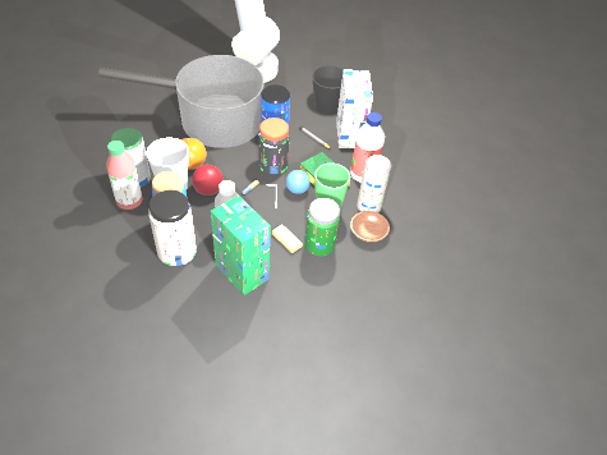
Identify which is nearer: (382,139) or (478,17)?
(382,139)

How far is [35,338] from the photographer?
3.462 feet

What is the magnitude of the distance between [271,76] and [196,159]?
378mm

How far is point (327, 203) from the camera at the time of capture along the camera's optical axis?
1147 mm

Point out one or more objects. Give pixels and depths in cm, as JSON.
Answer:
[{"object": "box", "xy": [353, 106], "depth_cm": 132.2}, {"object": "bottle", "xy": [123, 177], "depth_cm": 118.5}, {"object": "block", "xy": [286, 238], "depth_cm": 121.7}, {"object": "ball", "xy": [298, 182], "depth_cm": 127.7}]

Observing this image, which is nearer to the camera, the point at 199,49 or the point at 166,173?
the point at 166,173

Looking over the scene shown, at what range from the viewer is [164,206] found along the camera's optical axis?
1.08 meters

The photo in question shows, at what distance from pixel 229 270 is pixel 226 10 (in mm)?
955

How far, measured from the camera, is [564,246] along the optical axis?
4.157 ft

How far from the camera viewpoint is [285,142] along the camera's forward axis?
1281 millimetres

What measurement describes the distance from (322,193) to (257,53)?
0.48m

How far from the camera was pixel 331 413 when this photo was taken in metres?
1.00

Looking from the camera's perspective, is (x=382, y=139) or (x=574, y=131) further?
(x=574, y=131)

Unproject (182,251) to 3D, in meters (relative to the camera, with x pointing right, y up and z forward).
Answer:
(-0.233, -0.045, 1.137)

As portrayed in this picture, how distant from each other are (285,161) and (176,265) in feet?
1.13

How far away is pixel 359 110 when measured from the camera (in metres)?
1.33

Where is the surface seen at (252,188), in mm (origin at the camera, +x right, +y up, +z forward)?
(-112, 86, 1311)

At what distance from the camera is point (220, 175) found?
126.6 cm
